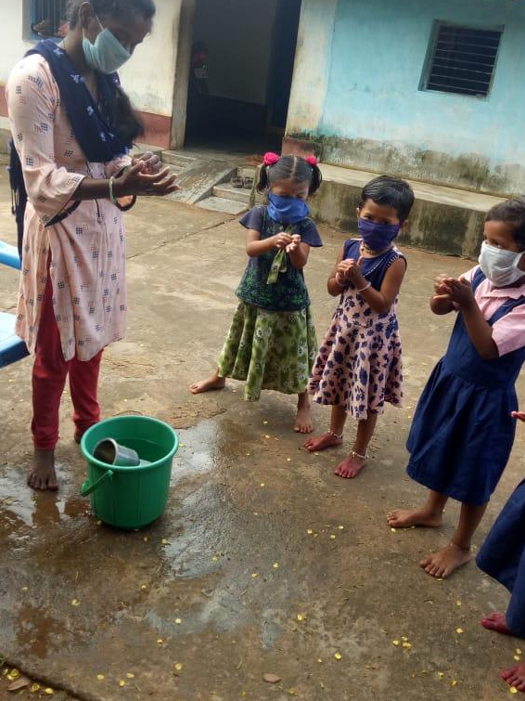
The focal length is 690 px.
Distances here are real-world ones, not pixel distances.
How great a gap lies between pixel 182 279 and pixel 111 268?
270cm

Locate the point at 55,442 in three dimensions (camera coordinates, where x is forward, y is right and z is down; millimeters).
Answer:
(2832, -849, 373)

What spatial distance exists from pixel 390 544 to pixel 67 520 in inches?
50.6

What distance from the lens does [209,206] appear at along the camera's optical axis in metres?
7.82

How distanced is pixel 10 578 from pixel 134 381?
1.55 meters

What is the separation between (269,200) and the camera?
3157 millimetres

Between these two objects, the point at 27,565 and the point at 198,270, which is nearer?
the point at 27,565

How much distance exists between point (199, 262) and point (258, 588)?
3788mm

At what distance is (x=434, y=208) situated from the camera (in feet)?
23.0

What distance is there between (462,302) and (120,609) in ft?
4.96

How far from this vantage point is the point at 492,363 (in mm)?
2415

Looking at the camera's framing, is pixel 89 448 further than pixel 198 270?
No

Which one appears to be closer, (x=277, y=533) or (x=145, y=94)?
(x=277, y=533)

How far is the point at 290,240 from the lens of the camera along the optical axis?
3.03 m

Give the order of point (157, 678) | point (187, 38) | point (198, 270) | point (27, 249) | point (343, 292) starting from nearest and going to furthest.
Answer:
point (157, 678) < point (27, 249) < point (343, 292) < point (198, 270) < point (187, 38)

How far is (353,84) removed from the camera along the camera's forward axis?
7.74 m

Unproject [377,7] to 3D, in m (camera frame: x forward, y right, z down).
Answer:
(7.39, 1.27, -3.78)

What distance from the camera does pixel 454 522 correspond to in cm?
301

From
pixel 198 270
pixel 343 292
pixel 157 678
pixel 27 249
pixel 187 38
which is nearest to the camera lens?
pixel 157 678

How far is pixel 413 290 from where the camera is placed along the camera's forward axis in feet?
19.4

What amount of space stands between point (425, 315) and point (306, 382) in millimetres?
2173

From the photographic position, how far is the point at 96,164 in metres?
2.53

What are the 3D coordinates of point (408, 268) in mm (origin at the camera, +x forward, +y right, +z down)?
(6518, 1391, -782)
